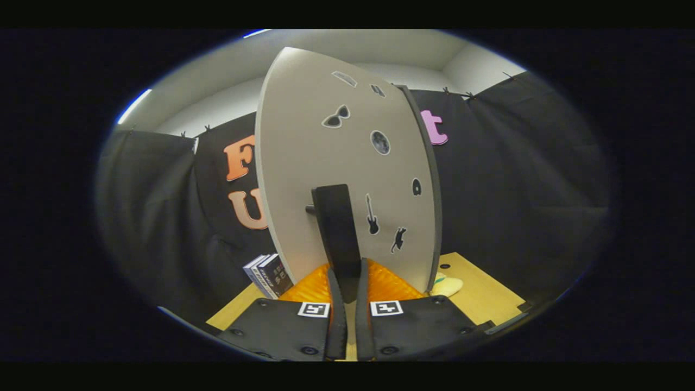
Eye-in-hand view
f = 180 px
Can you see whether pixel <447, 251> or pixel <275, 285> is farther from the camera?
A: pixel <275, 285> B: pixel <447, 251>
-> B
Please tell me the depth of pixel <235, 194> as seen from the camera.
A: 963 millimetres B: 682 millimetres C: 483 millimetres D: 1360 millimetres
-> A
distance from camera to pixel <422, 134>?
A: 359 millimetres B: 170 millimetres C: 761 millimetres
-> A
